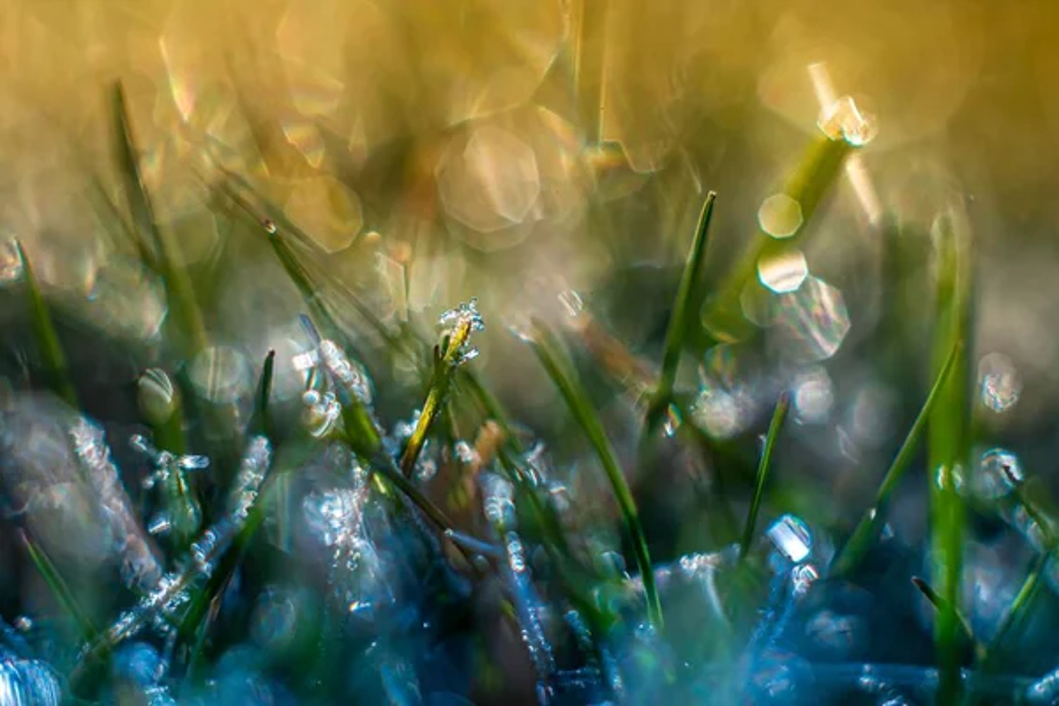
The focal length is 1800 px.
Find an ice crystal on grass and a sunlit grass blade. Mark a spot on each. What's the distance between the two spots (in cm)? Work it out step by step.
Ice crystal on grass: at (461, 330), depth ~ 13.2 cm
Sunlit grass blade: at (604, 456), depth ~ 12.9 cm
Difference across the image ~ 1.4 cm
Depth difference = 13.2 - 12.9 = 0.3 cm
Distance = sqrt(difference across the image**2 + depth difference**2) = sqrt(1.4**2 + 0.3**2) = 1.4 cm
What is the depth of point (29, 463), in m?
0.150
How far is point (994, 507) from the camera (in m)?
0.143
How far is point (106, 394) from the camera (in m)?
0.164
